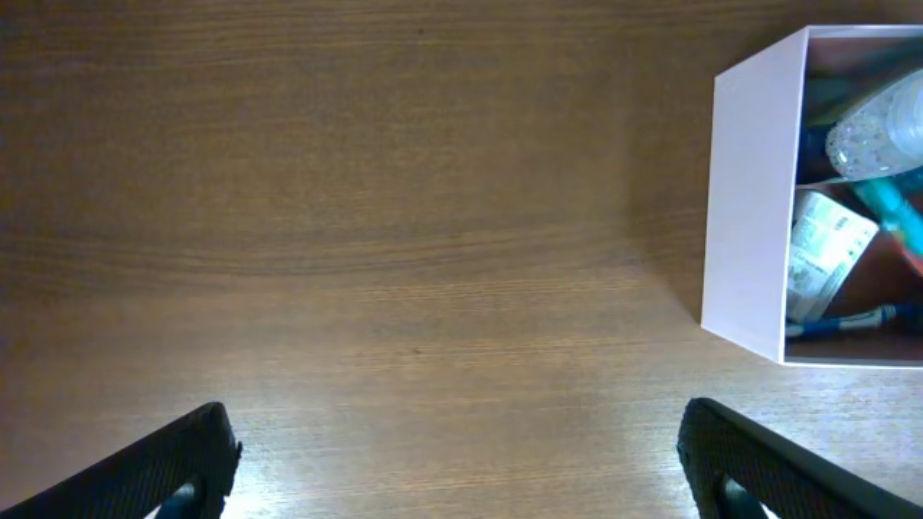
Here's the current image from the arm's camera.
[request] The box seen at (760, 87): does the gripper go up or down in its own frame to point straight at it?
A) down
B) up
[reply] B)
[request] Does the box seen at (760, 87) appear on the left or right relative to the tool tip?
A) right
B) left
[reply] A)
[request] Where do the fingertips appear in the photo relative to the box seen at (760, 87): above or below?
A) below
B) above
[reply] A)
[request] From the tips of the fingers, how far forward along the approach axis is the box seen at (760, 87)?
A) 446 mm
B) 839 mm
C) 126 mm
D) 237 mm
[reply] D)
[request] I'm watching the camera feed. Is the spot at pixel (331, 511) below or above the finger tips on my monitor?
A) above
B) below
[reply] B)
